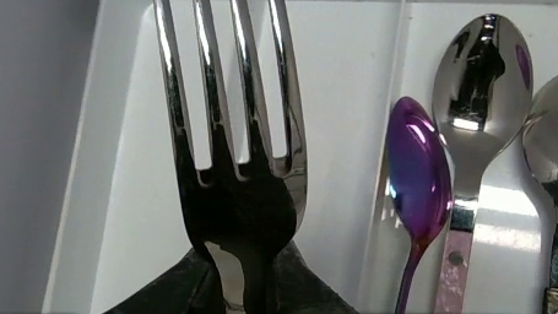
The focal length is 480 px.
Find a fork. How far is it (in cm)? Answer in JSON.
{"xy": [243, 209], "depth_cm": 11.0}
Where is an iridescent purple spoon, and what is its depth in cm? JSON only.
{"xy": [420, 178], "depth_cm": 21.8}
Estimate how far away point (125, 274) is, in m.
0.280
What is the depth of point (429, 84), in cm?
23.7
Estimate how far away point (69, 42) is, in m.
0.331
